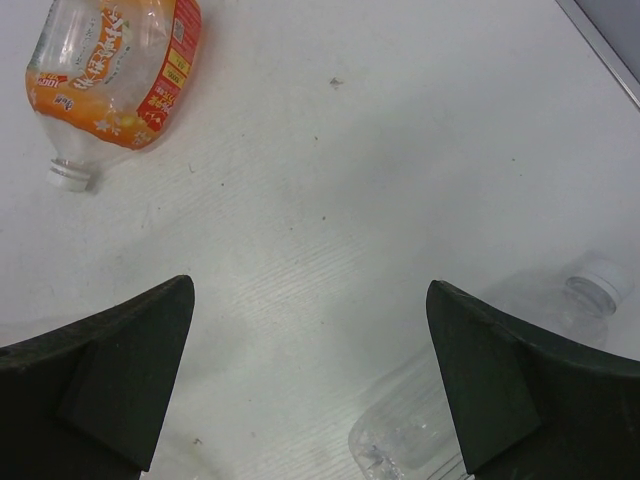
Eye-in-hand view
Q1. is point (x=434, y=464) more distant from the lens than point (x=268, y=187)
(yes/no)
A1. No

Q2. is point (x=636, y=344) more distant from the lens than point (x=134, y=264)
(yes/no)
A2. No

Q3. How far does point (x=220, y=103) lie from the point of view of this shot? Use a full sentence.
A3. Relative to the camera, point (x=220, y=103) sits at a depth of 34.4 cm.

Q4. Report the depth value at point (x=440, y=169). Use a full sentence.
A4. Along the camera's viewing axis, point (x=440, y=169) is 30.4 cm out.

